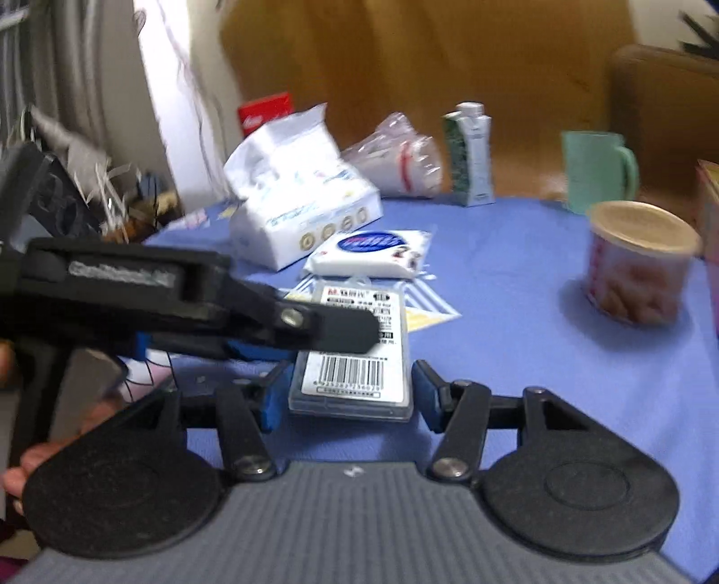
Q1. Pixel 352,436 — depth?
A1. About 141 millimeters.

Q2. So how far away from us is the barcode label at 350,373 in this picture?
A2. About 117 millimeters.

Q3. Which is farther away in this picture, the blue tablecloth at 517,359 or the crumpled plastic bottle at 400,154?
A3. The crumpled plastic bottle.

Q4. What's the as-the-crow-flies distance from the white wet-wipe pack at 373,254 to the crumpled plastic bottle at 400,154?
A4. About 218 millimeters.

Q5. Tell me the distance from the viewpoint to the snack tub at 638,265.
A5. About 137 millimeters.

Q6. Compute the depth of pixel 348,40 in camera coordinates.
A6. About 434 millimeters.

